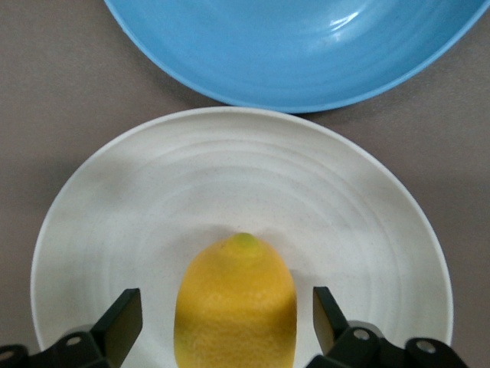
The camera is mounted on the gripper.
### What vertical correction in the tool frame aligns the tool tip with the empty blue plate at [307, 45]?
A. down 131 mm B. up 131 mm
B. up 131 mm

### How far left/right must the TCP travel to sit in line with the yellow lemon?
Right 5 mm

### Left/right offset of the empty blue plate with respect to the end effector?
A. left 42 mm B. right 42 mm
B. right 42 mm

